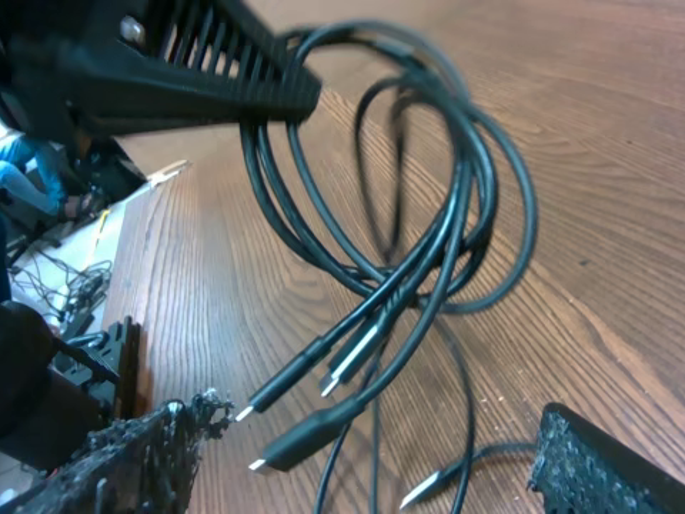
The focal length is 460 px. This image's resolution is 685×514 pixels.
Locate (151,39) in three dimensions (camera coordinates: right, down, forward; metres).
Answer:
(-0.057, -0.066, 0.143)

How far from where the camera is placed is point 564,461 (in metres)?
0.08

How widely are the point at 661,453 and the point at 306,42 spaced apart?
263mm

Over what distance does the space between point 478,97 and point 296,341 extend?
39.2 cm

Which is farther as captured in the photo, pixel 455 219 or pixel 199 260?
pixel 199 260

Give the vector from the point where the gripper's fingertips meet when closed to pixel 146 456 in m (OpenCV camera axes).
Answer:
(-0.036, -0.004, -0.022)

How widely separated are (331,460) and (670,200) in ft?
1.04

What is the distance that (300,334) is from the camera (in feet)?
1.35

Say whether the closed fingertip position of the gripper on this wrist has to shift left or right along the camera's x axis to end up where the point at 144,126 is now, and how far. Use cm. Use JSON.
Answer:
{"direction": "left", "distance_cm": 7.2}

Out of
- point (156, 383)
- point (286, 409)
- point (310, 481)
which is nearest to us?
point (310, 481)

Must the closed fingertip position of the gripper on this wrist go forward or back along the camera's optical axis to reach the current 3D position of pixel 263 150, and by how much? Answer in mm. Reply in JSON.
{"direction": "forward", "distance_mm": 73}

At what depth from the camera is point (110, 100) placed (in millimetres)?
138

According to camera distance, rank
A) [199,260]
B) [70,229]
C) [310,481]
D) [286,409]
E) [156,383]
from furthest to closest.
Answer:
1. [70,229]
2. [199,260]
3. [156,383]
4. [286,409]
5. [310,481]

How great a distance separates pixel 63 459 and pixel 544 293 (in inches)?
15.00

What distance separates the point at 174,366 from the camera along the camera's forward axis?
454 mm

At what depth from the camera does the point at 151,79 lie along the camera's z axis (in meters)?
0.14

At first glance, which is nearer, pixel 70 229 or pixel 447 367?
pixel 447 367

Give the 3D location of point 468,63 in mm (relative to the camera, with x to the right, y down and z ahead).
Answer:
(187, -286, 670)

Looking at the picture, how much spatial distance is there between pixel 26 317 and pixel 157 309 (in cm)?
20.6

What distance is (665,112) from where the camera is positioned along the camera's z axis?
412mm

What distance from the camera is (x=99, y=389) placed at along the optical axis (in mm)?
426

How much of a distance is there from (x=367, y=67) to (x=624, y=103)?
487mm

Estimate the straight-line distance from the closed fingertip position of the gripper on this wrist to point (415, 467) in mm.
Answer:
213

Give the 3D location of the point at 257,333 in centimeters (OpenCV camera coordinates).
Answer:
(-7.8, 7.1, 43.7)

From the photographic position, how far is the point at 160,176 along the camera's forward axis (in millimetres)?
849

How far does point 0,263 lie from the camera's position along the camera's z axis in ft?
4.83

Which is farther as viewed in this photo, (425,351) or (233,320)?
(233,320)
